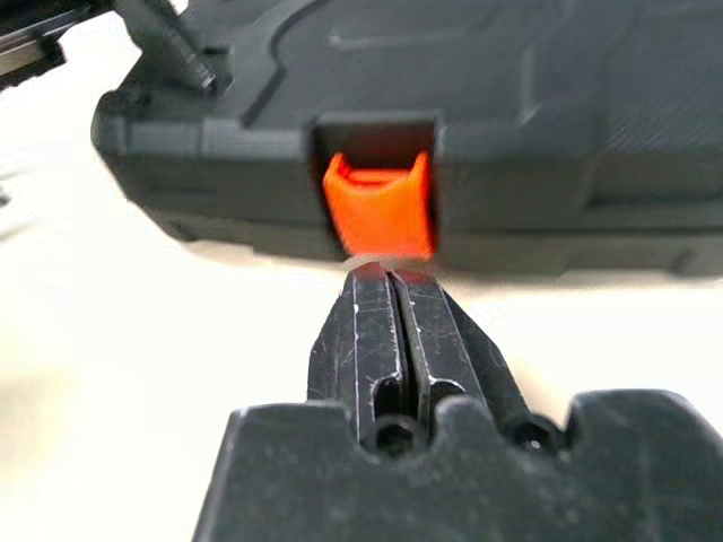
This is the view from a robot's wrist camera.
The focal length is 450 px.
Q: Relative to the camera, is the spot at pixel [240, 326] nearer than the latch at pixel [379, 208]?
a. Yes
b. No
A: b. No
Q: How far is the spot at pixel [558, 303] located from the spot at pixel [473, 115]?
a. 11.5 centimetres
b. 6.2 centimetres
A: b. 6.2 centimetres
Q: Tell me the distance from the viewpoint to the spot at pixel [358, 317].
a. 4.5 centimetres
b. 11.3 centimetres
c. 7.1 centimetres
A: c. 7.1 centimetres
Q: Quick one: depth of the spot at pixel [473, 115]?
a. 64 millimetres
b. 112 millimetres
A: b. 112 millimetres
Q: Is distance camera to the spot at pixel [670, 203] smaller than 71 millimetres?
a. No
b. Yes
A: a. No
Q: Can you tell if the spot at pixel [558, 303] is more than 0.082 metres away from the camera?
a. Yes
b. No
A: a. Yes
